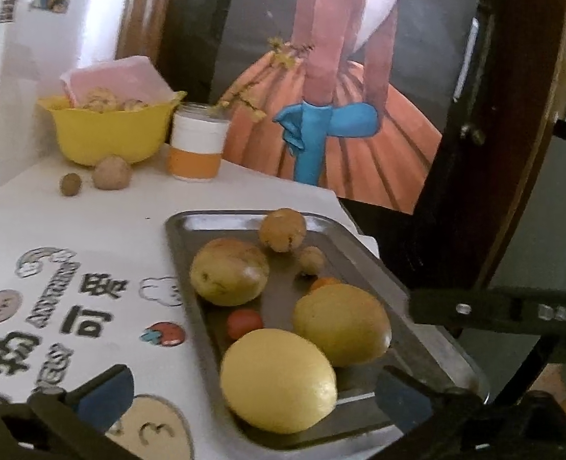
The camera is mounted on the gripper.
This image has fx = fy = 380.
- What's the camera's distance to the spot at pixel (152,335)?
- 236 mm
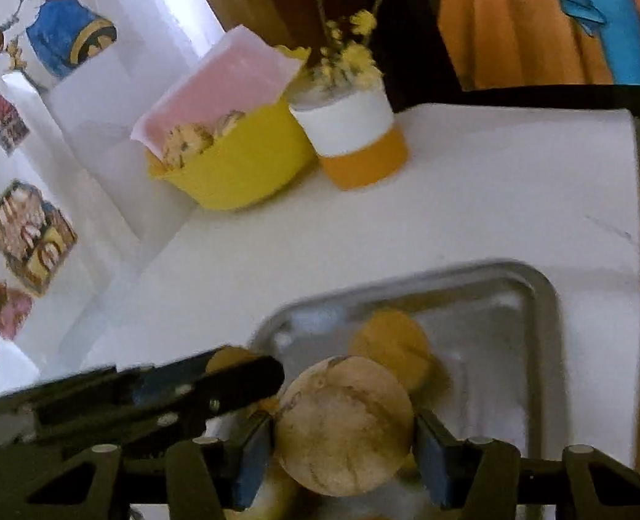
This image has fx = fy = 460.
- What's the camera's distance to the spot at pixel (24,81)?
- 379 mm
